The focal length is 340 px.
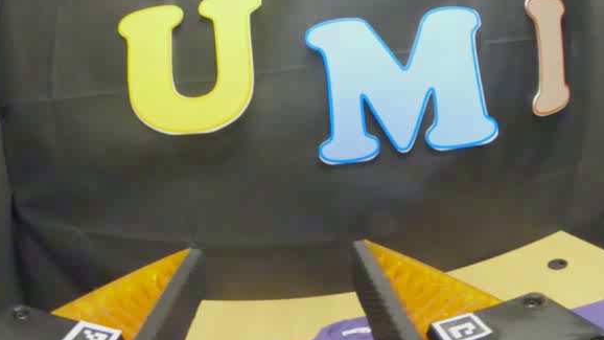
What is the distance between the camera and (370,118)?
0.696 metres

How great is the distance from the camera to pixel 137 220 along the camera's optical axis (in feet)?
2.515

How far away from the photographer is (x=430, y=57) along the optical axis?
2.187 ft

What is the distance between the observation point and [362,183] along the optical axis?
0.726 m

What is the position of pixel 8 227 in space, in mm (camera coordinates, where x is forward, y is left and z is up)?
(789, 949, -299)

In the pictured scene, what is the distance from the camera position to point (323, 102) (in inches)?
27.42

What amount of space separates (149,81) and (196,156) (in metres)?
0.231

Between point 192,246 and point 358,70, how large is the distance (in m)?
0.600

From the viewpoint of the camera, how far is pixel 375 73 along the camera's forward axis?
668mm

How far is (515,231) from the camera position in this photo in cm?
78.3

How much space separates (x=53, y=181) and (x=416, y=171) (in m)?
0.947

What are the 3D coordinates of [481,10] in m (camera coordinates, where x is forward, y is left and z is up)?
(0.647, -0.456, 0.406)

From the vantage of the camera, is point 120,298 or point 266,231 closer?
point 120,298

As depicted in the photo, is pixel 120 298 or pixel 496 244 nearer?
pixel 120 298

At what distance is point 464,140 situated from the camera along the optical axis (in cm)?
71.8

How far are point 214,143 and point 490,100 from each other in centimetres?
65.7

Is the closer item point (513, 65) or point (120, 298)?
point (120, 298)

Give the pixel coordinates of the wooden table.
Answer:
(544, 272)
